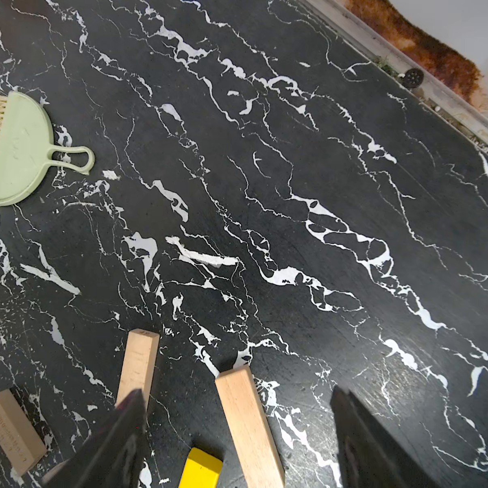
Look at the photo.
> How far is the yellow block at (202,466) in front of your fingers, counting only the direction they point? (Unit: metres) Answer in JSON.
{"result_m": 0.065}
> Tell me the horizontal and vertical moves to align the end effector with the yellow block at (202,466). (Unit: metres) Answer in JSON. Use signs: + is right and up.
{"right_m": -0.033, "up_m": -0.167}
